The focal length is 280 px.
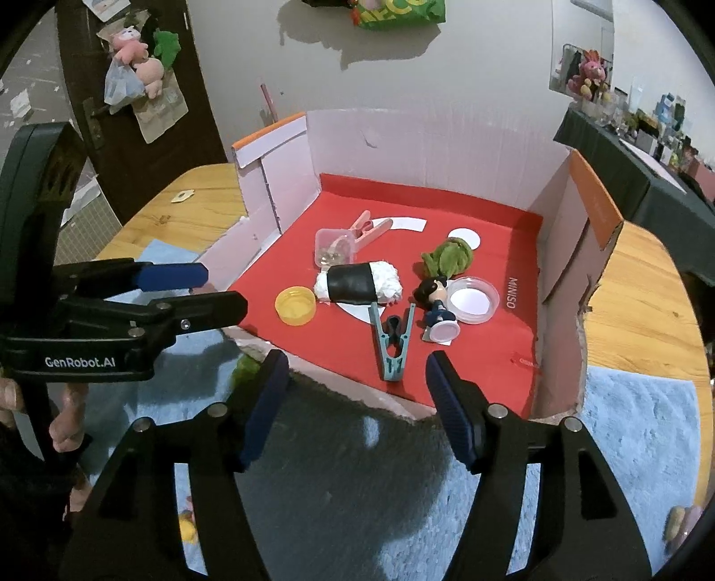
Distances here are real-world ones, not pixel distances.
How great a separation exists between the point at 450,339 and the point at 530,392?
67 mm

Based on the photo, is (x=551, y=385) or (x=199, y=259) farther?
(x=199, y=259)

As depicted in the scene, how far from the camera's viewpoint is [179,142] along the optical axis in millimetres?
1145

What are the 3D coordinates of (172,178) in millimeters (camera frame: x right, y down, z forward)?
(-1003, -582, 1183)

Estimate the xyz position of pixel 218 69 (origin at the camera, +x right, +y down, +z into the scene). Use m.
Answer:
(-0.761, -1.196, 1.038)

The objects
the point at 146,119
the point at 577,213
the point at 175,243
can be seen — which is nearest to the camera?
the point at 577,213

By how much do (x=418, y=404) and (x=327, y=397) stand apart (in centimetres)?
5.9

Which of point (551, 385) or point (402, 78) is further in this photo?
point (402, 78)

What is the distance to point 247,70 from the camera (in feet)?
3.36

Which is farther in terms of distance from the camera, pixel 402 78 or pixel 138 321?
pixel 402 78

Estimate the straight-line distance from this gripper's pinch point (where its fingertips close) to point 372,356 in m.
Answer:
0.05

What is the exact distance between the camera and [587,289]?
0.399ft

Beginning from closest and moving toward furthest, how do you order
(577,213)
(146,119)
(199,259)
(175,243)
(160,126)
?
(577,213)
(199,259)
(175,243)
(146,119)
(160,126)

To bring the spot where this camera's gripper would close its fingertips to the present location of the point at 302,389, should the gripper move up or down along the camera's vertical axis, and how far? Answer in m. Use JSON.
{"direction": "down", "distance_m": 0.034}

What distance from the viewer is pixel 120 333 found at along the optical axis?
0.07 metres

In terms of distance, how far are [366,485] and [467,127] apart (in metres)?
0.29

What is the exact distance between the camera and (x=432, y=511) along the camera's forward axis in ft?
0.37

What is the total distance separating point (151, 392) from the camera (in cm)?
17.4

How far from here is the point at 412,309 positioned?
0.623ft

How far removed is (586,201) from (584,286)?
6.1 cm

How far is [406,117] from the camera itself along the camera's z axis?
0.746 ft

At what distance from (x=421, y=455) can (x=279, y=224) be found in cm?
25.1

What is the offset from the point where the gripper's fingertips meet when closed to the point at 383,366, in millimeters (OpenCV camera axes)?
(16, 13, 34)

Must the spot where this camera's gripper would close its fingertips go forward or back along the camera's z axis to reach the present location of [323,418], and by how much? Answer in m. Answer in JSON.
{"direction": "forward", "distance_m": 0.030}

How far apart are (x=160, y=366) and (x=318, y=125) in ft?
0.95

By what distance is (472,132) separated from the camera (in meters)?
0.21

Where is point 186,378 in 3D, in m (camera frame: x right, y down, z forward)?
(-0.137, 0.076, 0.184)
